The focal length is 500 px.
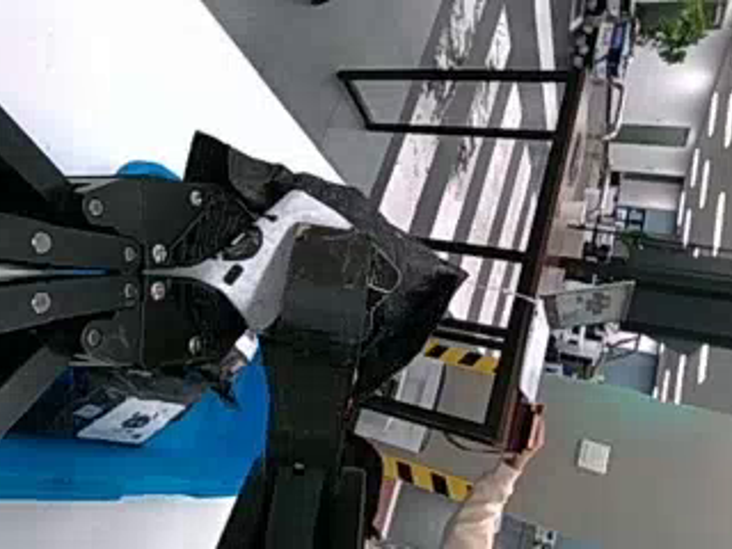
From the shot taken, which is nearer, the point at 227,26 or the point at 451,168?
the point at 227,26

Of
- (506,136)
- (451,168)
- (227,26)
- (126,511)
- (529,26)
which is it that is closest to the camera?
(126,511)

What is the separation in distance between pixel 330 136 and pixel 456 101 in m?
1.480

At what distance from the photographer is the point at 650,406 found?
2.101 metres

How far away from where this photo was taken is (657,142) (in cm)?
873.4

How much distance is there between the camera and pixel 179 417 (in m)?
0.473

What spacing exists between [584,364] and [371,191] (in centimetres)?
767.0

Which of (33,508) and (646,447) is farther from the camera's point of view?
(646,447)

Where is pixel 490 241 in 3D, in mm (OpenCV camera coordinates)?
(1149, -305, 4466)

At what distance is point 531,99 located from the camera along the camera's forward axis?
197.59 inches

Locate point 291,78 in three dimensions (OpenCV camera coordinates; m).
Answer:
(-0.263, -0.705, 1.806)

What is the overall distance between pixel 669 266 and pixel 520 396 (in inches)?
30.02

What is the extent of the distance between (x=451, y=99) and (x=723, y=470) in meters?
2.471

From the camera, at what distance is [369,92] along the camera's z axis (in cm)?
226.2

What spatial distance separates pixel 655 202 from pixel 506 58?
682.9cm

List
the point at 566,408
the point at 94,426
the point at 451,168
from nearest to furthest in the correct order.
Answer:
the point at 94,426
the point at 566,408
the point at 451,168

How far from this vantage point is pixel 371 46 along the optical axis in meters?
2.225

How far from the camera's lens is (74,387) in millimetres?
386

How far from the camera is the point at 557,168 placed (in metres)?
1.416

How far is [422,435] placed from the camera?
7.908 ft

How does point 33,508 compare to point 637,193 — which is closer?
point 33,508

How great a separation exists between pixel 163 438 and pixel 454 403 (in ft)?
6.886

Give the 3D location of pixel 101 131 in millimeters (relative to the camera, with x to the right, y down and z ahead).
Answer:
(-211, -115, 416)
